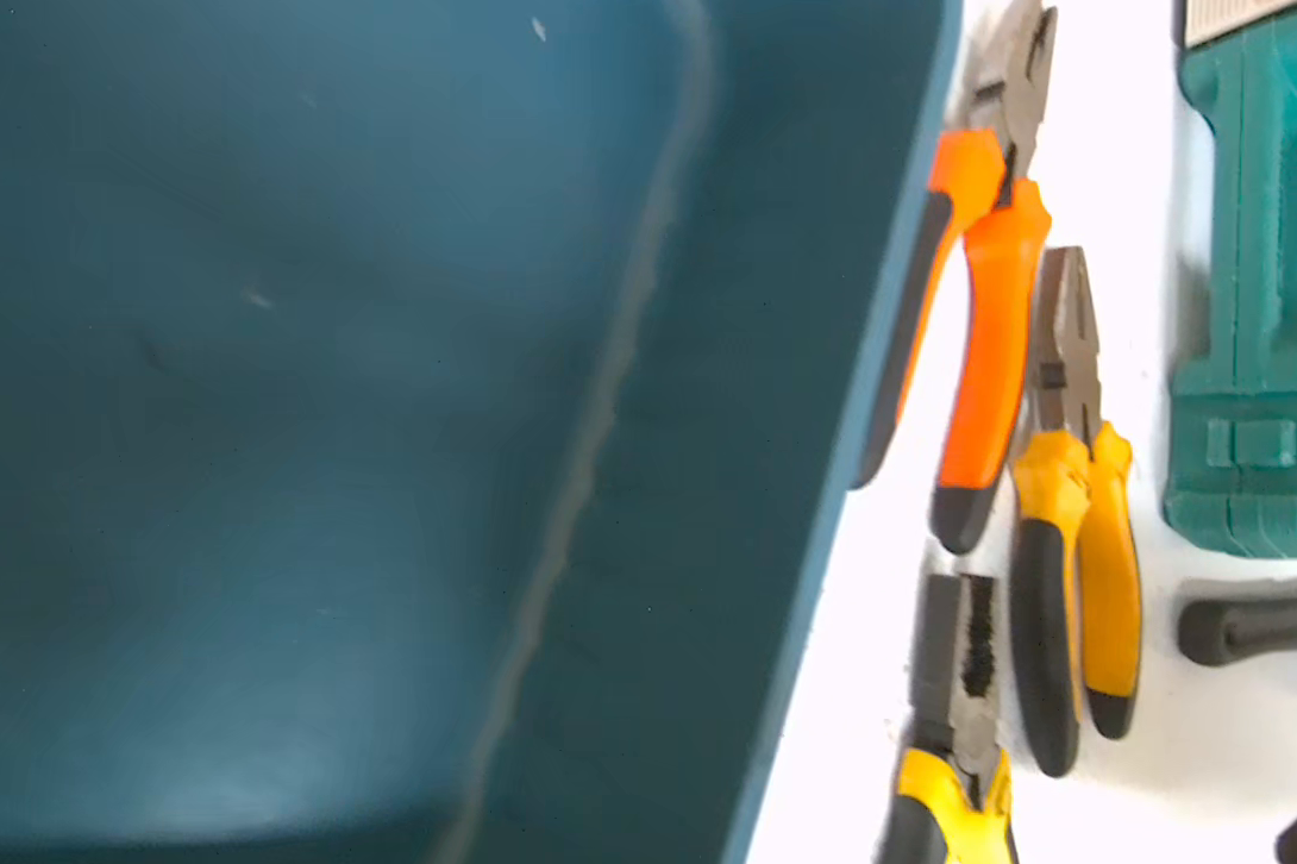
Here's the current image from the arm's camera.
Question: What's the real length of the yellow-handled pliers located at column 1078, row 621, longest dimension?
Answer: 6.1 inches, roughly.

